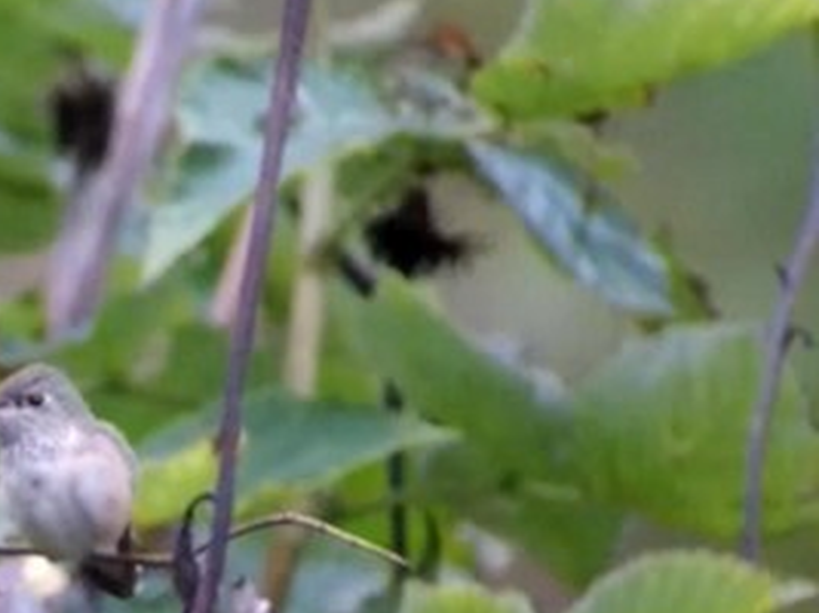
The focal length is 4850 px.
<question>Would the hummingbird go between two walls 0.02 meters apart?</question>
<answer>no</answer>
